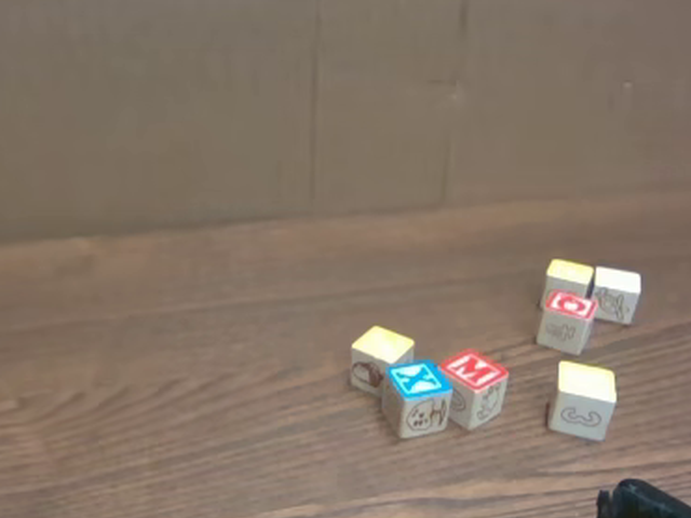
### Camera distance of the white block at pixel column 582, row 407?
33.8 cm.

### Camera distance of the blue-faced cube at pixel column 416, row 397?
33.6 cm.

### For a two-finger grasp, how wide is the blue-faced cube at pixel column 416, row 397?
3.8 cm.

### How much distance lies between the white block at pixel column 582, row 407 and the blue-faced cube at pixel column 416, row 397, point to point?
9.4 cm.

